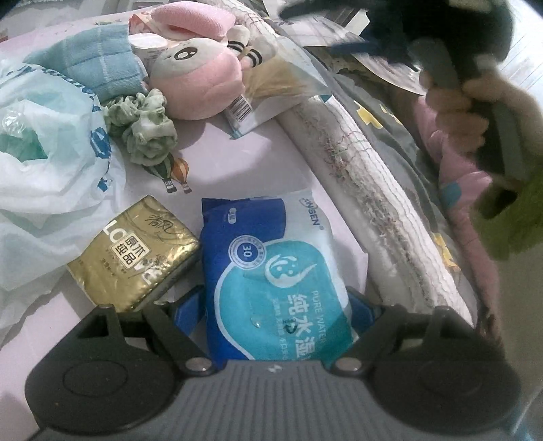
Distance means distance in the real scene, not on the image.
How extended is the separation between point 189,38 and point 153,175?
18.3cm

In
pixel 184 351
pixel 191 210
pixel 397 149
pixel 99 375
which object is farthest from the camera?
pixel 397 149

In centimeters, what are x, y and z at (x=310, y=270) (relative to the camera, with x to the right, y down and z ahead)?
(1.7, 1.9, 12.0)

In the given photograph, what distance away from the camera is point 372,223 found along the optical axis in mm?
254

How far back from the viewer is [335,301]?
114mm

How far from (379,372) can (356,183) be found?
23.2 cm

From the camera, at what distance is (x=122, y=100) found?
6.01 inches

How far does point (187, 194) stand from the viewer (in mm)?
192

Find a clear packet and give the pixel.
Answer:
[272, 92]

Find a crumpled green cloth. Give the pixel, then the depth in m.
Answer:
(143, 132), 0.152 m

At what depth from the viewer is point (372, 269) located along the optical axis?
25.4cm

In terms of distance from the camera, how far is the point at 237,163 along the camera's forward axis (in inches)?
9.14

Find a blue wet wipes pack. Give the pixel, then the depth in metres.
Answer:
(272,258), 0.123 metres

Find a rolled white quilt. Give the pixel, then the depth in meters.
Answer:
(356,170), 0.258 meters

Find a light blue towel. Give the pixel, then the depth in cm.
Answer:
(98,64), 12.6 cm

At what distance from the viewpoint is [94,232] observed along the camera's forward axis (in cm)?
12.2

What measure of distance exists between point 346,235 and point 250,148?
0.133m

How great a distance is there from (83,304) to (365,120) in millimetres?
397

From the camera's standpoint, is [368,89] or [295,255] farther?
[368,89]

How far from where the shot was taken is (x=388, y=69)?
20.13 inches

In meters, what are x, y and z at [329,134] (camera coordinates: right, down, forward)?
(0.059, -0.107, 0.259)

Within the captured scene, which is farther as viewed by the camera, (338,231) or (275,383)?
(338,231)

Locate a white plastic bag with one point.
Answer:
[44, 163]
